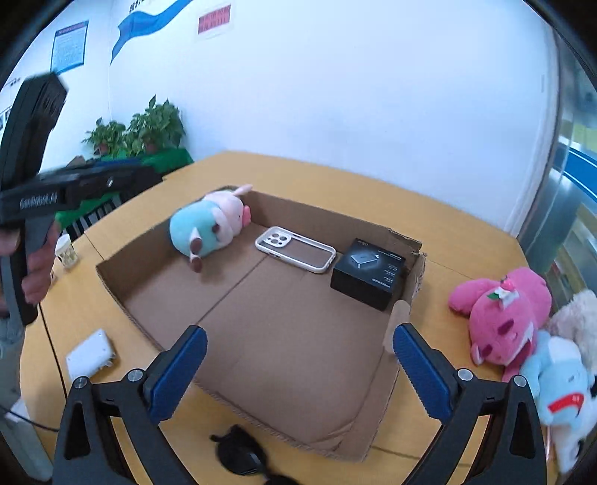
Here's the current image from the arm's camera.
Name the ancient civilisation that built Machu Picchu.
Machu Picchu was built by the Inca.
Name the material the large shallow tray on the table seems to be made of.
Brown corrugated cardboard.
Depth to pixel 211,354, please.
About 284 millimetres.
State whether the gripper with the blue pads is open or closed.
The gripper is open.
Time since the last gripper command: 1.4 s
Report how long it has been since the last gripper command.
It has been 1.4 s since the last gripper command.
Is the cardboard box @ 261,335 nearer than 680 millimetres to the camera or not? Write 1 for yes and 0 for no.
1
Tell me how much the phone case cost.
Can't tell from the photo.
